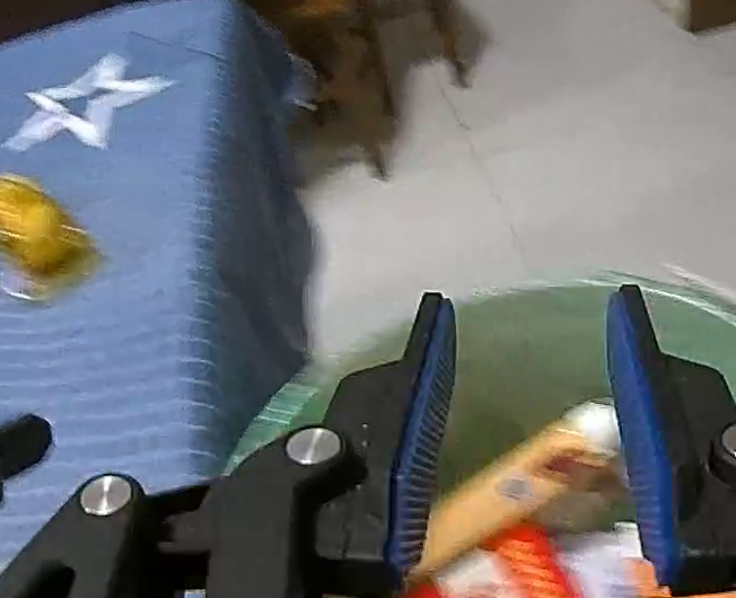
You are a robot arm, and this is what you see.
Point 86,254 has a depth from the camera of 15.1 inches.
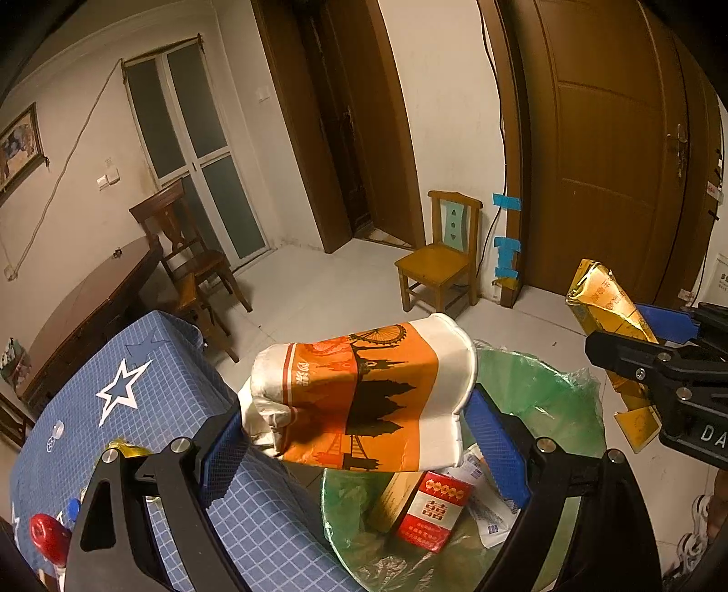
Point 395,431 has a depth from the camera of 3.8 inches.
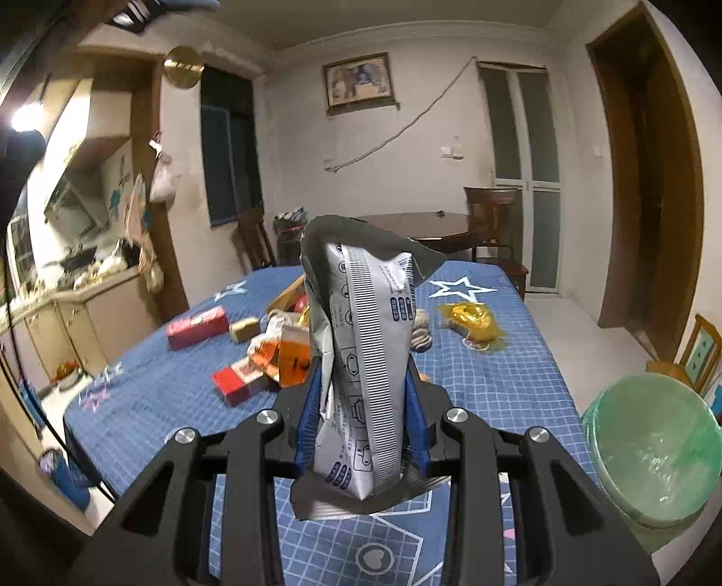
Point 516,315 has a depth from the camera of 17.2 inches.
